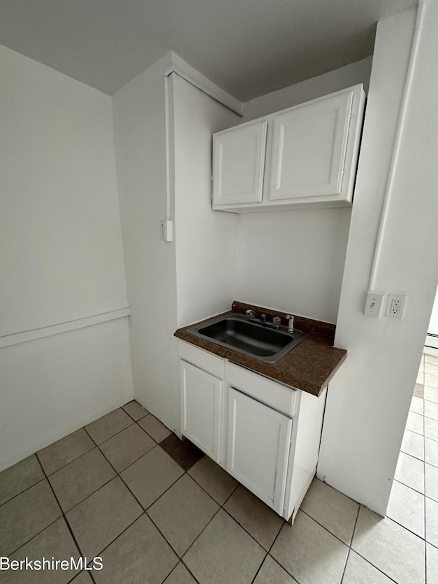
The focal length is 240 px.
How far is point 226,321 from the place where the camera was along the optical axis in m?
1.81

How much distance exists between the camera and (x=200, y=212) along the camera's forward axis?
1.58 m

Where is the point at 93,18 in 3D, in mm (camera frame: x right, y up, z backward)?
(-564, 1235, -1084)

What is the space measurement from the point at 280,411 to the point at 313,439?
16.7 inches

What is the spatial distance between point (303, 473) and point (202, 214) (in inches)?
64.6

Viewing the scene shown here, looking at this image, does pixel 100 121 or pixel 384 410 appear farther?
pixel 100 121

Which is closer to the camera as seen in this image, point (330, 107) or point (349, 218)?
point (330, 107)

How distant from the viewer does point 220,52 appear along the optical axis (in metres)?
1.26

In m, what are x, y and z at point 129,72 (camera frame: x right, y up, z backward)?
(-0.54, 1.34, -1.46)

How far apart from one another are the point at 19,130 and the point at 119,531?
2.22 metres

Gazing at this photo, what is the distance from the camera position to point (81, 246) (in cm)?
169

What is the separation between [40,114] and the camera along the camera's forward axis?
4.63 ft

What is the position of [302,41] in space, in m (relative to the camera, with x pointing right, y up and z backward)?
(0.41, 1.22, -1.17)

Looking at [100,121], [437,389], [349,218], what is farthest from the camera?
[437,389]

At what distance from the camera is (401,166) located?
40.8 inches

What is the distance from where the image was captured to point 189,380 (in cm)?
153

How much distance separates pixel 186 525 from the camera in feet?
4.05

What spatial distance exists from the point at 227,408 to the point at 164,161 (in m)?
1.48

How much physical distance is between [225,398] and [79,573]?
0.97 meters

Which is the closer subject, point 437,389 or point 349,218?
point 349,218

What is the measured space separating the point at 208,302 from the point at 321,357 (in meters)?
0.88

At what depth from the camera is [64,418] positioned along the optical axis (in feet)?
5.78

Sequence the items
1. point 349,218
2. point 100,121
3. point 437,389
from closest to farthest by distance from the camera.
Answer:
point 349,218, point 100,121, point 437,389
